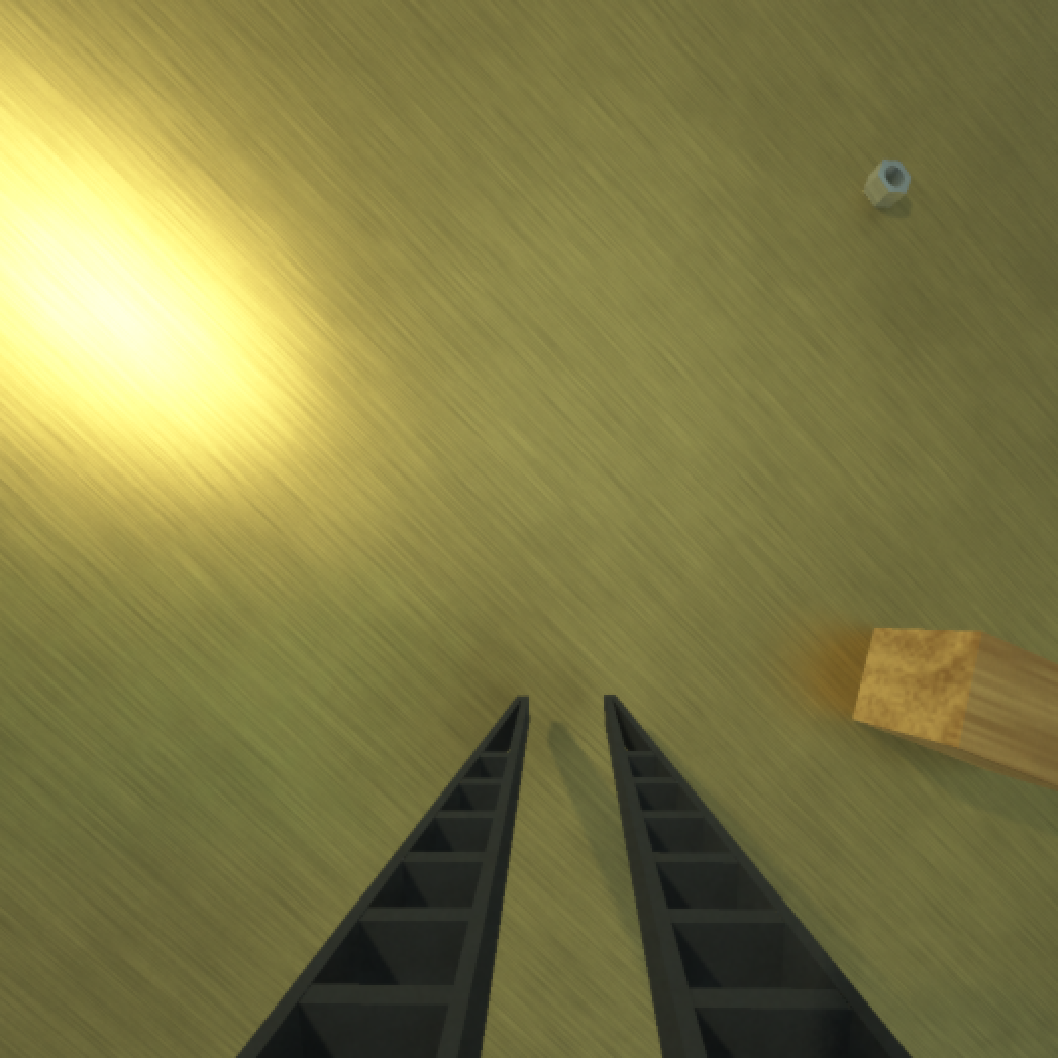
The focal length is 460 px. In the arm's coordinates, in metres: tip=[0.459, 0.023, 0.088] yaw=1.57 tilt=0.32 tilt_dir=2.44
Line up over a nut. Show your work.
Nut: pixel (887, 184)
Where the gripper would land: (556, 698)
Error right in the image: about 0.125 m
Error up in the image: about 0.181 m
Image right, in the arm's axes = (cos(yaw), sin(yaw)) = (cos(1.57), sin(1.57)) = (0.001, 1.000)
Image up, in the arm's axes = (-sin(yaw), cos(yaw)) = (-1.000, 0.001)
Move = error right * image right + error up * image up = 0.125 * (0.001, 1.000) + 0.181 * (-1.000, 0.001) = (-0.181, 0.125) m
Goal = tip + move = (0.459, 0.023) + (-0.181, 0.125) = (0.278, 0.148) m
Length of the move = sqrt((-0.181)^2 + 0.125^2) = 0.220 m
Lined up before moving (within 0.02 m)? 0.220 >= 0.02, so no
